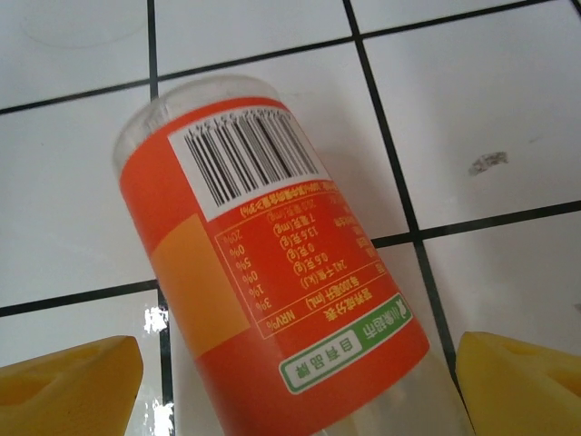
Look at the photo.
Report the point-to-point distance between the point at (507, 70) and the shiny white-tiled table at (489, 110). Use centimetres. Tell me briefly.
About 2.2 centimetres.
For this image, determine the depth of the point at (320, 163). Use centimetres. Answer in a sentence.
The depth is 9.7 centimetres.
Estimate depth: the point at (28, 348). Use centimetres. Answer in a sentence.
The camera is 13.7 centimetres from the point at (28, 348).
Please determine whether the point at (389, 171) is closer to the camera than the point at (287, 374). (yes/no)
no
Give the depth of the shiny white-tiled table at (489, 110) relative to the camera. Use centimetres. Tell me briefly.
Around 15.0 centimetres.
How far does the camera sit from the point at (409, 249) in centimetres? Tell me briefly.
Approximately 13.4 centimetres.
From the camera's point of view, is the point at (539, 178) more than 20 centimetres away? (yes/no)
no
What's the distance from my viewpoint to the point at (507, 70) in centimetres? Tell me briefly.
Close to 15.5 centimetres.
